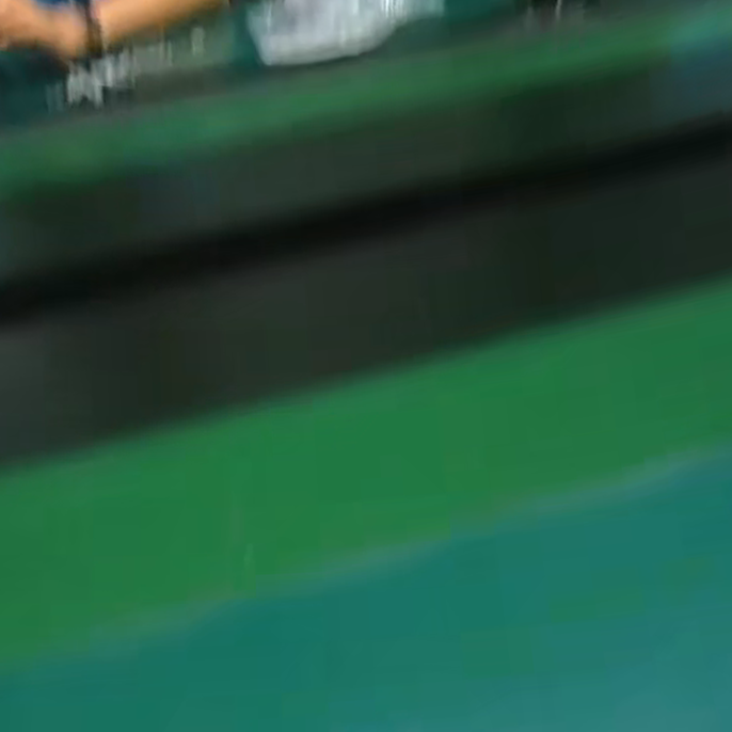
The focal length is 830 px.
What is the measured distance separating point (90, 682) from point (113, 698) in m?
0.02

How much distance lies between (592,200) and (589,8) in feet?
1.30

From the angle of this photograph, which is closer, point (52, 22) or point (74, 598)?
point (74, 598)

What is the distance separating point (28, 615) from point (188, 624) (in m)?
0.08

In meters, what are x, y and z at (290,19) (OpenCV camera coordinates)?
(-0.085, -0.392, 0.949)

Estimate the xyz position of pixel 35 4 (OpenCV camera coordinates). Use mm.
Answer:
(-367, -401, 936)

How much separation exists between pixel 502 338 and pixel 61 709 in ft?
1.55

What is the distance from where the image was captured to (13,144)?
84.3 centimetres

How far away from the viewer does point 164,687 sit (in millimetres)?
355

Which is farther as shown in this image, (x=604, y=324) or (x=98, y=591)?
(x=604, y=324)

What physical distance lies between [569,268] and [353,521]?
1.136ft

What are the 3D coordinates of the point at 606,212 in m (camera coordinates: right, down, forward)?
(0.203, -0.129, 0.700)

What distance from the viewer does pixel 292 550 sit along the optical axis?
0.45m

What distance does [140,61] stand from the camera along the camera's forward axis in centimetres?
93.6

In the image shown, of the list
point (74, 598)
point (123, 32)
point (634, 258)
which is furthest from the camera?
point (123, 32)

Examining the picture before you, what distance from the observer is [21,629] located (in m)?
0.40

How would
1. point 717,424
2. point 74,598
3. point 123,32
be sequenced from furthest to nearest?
point 123,32
point 717,424
point 74,598

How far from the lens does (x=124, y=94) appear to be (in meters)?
0.89

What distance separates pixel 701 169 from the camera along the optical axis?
653 millimetres

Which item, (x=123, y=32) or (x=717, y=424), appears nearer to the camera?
(x=717, y=424)

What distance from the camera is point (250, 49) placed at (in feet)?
3.34

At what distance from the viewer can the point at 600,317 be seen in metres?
0.70

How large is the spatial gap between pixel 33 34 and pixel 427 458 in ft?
2.26
